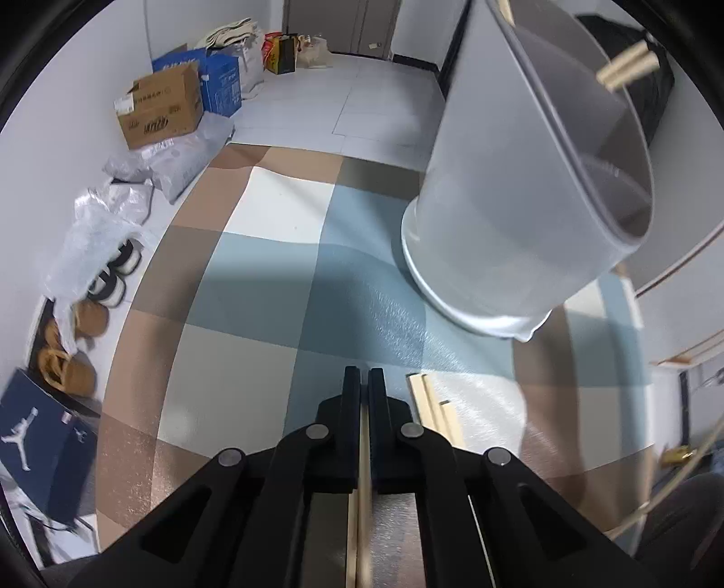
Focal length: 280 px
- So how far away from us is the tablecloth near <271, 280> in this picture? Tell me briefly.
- Along the camera's viewing axis, the tablecloth near <271, 280> is 14.6 cm out.
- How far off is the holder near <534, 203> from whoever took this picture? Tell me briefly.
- The estimated depth of the holder near <534, 203> from the camera is 7.2 cm.
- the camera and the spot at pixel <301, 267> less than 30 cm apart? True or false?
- True
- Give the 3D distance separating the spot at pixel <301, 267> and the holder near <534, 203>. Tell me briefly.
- The spot at pixel <301, 267> and the holder near <534, 203> are 12.0 cm apart.
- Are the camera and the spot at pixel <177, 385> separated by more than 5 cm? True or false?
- True
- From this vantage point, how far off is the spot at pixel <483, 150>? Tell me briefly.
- The distance between the lens and the spot at pixel <483, 150> is 7.7 cm.
